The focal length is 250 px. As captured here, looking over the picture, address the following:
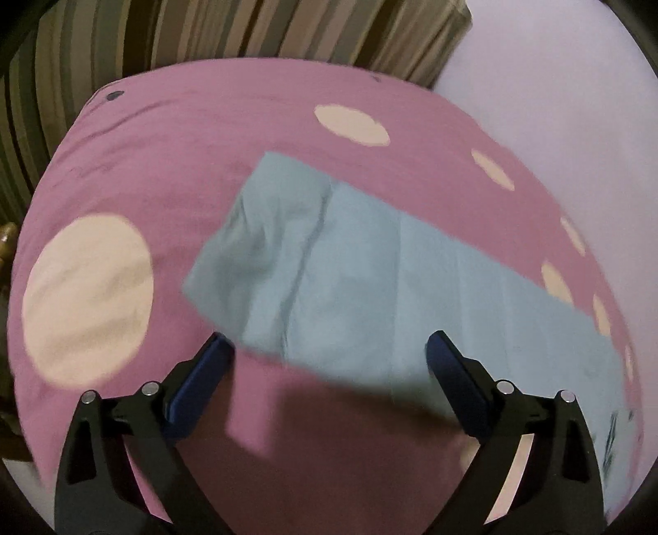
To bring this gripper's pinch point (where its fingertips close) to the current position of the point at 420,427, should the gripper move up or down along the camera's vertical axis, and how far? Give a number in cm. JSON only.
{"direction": "down", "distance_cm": 5.2}

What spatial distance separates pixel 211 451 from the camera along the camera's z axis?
0.08 meters

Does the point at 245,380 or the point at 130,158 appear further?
the point at 130,158

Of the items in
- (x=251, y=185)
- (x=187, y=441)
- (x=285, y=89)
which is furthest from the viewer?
(x=285, y=89)

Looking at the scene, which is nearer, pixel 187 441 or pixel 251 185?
pixel 187 441

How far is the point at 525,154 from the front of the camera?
576mm

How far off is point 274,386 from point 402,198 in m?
0.19

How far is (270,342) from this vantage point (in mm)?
109

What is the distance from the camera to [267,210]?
138 mm

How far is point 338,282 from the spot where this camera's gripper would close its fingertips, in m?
0.03

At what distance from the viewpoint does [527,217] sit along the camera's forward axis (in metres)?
0.33

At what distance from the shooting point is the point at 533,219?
0.34m

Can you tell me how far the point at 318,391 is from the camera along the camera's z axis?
0.360ft

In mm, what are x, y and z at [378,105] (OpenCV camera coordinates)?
(81, -283, 378)

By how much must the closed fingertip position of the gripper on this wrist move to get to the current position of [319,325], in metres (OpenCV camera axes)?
(-0.006, -0.007, -0.011)

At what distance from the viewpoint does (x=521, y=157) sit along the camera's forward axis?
592 mm

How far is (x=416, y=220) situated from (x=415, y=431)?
5.91 inches

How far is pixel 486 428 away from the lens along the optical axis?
5.8cm

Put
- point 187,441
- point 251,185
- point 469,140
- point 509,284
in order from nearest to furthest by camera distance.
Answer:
1. point 187,441
2. point 251,185
3. point 509,284
4. point 469,140

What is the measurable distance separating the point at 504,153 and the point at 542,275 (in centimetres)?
48.9

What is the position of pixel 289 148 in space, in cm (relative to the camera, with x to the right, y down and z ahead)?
(-4.0, -10.9, 21.6)

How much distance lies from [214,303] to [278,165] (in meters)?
0.10

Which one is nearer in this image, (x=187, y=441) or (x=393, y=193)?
(x=187, y=441)

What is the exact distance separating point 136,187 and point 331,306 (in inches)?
6.45

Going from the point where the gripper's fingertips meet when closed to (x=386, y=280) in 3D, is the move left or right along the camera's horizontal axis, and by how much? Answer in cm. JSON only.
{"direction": "right", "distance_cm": 3.1}

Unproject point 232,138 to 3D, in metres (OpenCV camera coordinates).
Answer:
(-0.092, -0.118, 0.201)

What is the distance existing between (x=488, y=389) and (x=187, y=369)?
0.354 feet
